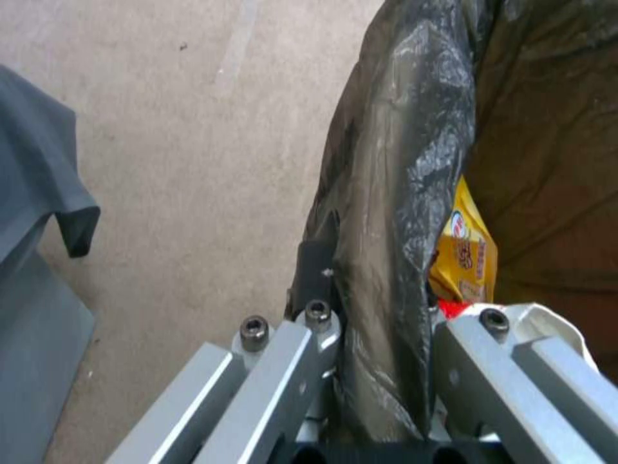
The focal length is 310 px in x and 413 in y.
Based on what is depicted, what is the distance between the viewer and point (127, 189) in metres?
0.532

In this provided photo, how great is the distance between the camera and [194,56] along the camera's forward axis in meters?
0.708

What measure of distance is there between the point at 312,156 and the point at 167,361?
1.211 feet

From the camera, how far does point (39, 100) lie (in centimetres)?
30.3

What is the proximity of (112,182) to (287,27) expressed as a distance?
51.0cm

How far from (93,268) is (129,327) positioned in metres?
0.096

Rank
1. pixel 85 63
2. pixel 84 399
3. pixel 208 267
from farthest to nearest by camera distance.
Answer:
1. pixel 85 63
2. pixel 208 267
3. pixel 84 399

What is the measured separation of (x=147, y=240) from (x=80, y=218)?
0.724 feet

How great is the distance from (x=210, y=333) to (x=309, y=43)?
23.19 inches

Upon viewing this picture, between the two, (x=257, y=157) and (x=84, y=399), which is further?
(x=257, y=157)

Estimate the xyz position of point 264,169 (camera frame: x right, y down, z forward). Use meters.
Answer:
(-0.081, -0.092, 0.591)

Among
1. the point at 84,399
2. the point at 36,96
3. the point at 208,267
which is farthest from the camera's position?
the point at 208,267

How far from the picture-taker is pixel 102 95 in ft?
2.032

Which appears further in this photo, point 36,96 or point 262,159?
point 262,159

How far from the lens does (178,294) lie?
1.534ft

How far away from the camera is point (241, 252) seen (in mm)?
512

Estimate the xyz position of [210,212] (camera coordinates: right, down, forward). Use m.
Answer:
(-0.165, -0.029, 0.535)

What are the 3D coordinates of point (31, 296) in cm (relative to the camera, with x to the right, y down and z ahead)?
(-29.4, 4.8, 33.5)

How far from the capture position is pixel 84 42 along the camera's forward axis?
0.682 meters

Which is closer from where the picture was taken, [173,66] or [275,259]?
[275,259]

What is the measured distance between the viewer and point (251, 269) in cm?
50.1

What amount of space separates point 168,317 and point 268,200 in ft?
0.707

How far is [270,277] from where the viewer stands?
19.67 inches
